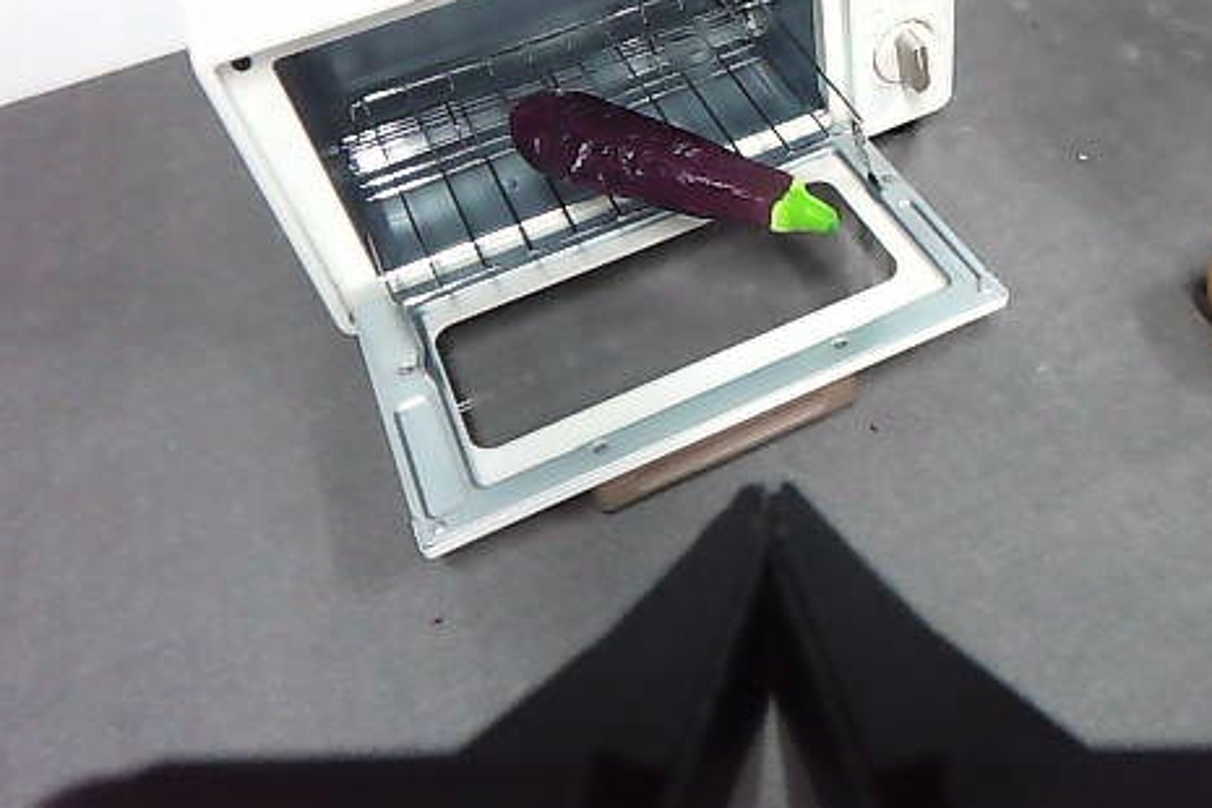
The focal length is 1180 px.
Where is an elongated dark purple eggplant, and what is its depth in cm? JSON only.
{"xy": [650, 160], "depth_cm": 56.6}
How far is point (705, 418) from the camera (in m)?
0.532
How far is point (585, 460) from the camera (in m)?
0.520
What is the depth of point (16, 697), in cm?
52.0
